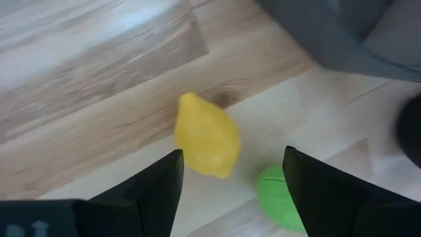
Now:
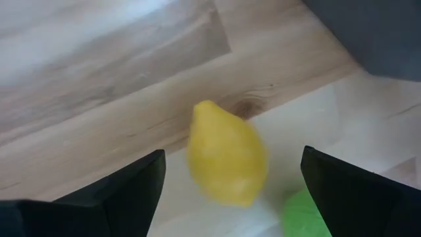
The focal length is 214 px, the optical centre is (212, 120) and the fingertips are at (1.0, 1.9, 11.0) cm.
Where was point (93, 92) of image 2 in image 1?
[95, 89]
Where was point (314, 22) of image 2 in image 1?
[276, 27]
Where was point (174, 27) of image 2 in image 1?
[162, 34]
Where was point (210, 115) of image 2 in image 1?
[193, 105]
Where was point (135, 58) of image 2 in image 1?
[130, 60]
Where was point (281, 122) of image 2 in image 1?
[253, 109]
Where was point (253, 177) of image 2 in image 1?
[229, 155]
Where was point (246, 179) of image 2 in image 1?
[223, 157]
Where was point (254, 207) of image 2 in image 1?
[230, 178]
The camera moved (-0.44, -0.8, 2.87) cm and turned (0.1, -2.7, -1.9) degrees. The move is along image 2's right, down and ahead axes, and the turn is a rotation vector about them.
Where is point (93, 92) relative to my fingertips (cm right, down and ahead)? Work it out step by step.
In image 1: (95, 89)
Lens distortion: small
Corrected for the turn = (95, 89) rotated by (-0.1, 2.7, 1.9) degrees = (109, 87)
Disparity in x = 109 - 93 = 16 px
Pixels from centre = 109 - 212 = -103 px
Depth = (focal length * move right - pixels from centre * move ahead) / disparity = (214 * (-0.44) - (-103) * 2.87) / 16 = (-94.16 - (-295.61)) / 16 = 201.45 / 16 = 12.6 cm
Right of the camera = (x - centre x) * depth / focal length = (93 - 212) * 12.6 / 214 = -7.0 cm
Down from the camera = (y - centre y) * depth / focal length = (92 - 120) * 12.6 / 214 = -1.6 cm
From the fingertips = (right, down, depth) - fingertips = (-7.0, -1.6, 12.6) - (1.0, 1.9, 11.0) = (-8.0, -3.5, 1.6) cm
Between the fingers? no
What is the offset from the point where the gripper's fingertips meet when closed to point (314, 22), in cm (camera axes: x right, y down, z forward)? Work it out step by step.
In image 1: (276, 27)
Lens distortion: small
Corrected for the turn = (276, 27) rotated by (-0.1, 2.7, 1.9) degrees = (290, 28)
Disparity in x = 290 - 314 = -24 px
Pixels from centre = 290 - 212 = 78 px
Depth = (focal length * move right - pixels from centre * move ahead) / disparity = (214 * (-0.44) - 78 * 2.87) / (-24) = (-94.16 - 223.86) / (-24) = -318.02 / (-24) = 13.3 cm
Right of the camera: about 6.4 cm
Down from the camera: about -6.2 cm
From the fingertips = (right, down, depth) - fingertips = (6.4, -6.2, 13.3) - (1.0, 1.9, 11.0) = (5.4, -8.1, 2.3) cm
Between the fingers? no
